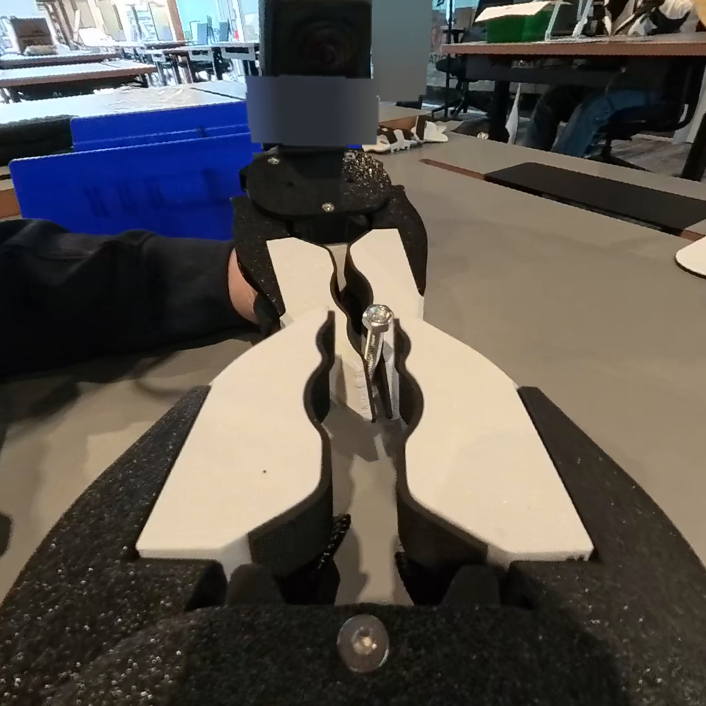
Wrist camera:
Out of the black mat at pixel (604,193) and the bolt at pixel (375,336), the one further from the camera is the black mat.
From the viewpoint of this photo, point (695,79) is 1870 mm away.
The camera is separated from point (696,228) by 396 mm.
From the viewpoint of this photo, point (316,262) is 192 mm away.
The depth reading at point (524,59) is 1880 mm.
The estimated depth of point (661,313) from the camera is 290 mm.
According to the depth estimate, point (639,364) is 251 mm from the camera.
